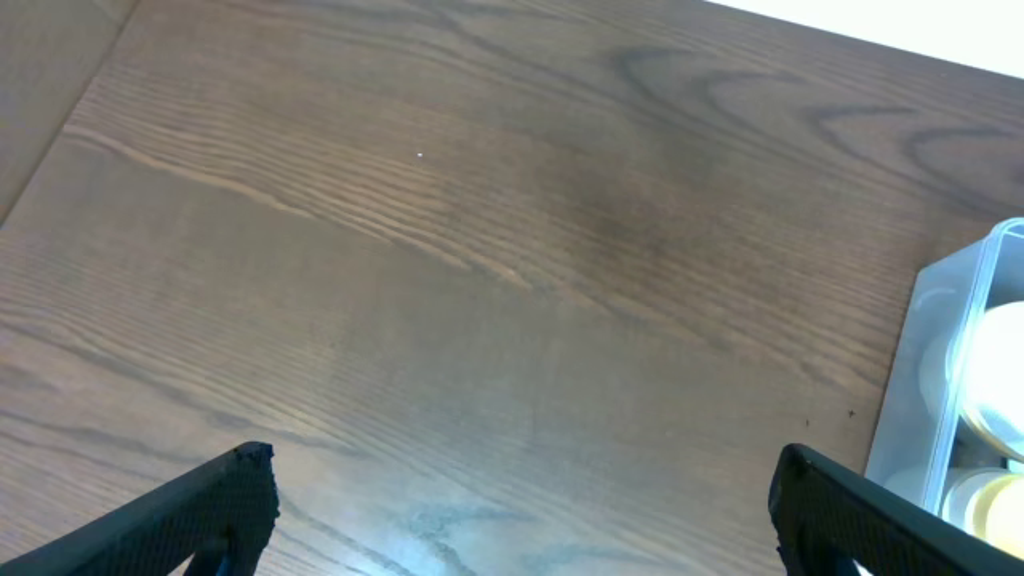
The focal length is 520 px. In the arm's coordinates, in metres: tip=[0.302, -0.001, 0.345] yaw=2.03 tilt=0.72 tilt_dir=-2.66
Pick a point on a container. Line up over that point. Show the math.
Container: pixel (972, 282)
Where the gripper would land: (518, 437)
Gap right in the picture ~ 0.324 m
Gap up in the picture ~ 0.110 m
Picture right, in the arm's axes = (cos(yaw), sin(yaw)) = (cos(2.03), sin(2.03)) = (-0.443, 0.896)
Picture up, in the arm's axes = (-sin(yaw), cos(yaw)) = (-0.896, -0.443)
Move = gap right * picture right + gap up * picture up = 0.324 * (-0.443, 0.896) + 0.110 * (-0.896, -0.443) = (-0.242, 0.242) m
Target = tip + move = (0.302, -0.001) + (-0.242, 0.242) = (0.060, 0.241) m
Length of the move = sqrt((-0.242)**2 + 0.242**2) = 0.342 m
Lined up before the move (within 0.02 m)? 0.342 >= 0.02, so no
